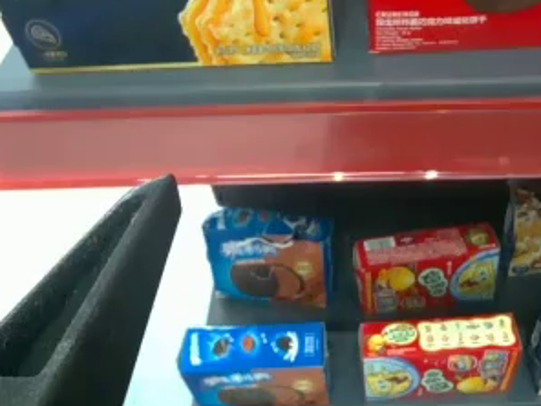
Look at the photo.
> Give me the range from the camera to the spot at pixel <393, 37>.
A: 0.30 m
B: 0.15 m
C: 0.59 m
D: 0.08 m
A: 0.30 m
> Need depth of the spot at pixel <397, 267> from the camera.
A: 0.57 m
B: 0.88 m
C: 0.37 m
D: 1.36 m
A: 0.57 m
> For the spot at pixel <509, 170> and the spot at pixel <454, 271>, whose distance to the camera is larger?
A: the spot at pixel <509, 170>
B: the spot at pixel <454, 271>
B: the spot at pixel <454, 271>
